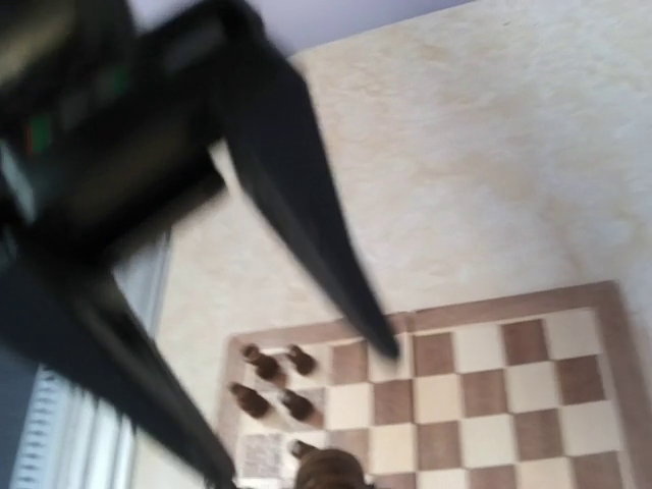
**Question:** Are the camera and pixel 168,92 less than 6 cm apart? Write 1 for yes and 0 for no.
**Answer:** 0

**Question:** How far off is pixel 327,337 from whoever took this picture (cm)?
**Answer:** 37.0 cm.

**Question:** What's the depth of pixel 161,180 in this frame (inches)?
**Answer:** Pixel 161,180 sits about 5.5 in away.

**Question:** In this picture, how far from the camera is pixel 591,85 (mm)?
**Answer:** Close to 463 mm.

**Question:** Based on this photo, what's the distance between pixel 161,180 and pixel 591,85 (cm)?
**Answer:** Roughly 46.8 cm in a straight line.

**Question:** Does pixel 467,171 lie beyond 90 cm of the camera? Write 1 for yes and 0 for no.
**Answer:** 0

